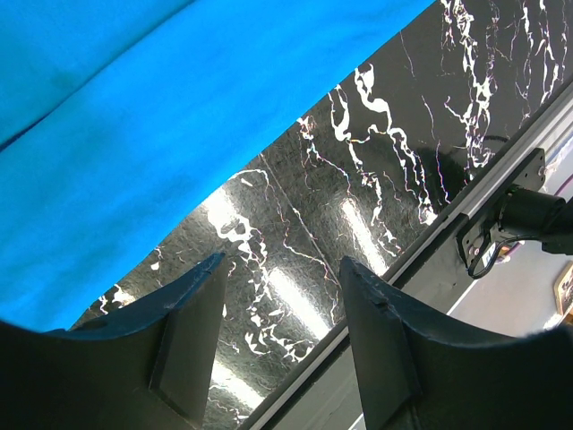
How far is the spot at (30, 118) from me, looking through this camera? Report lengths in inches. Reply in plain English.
7.3 inches, roughly.
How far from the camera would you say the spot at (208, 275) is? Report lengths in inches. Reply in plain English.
Close to 4.5 inches.
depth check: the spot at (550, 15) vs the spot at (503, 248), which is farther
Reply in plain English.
That's the spot at (503, 248).
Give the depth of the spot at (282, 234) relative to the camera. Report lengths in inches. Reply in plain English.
11.9 inches from the camera.
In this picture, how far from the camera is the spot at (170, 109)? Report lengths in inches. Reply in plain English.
I'd say 8.6 inches.
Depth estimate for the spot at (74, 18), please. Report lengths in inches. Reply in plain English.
7.1 inches.
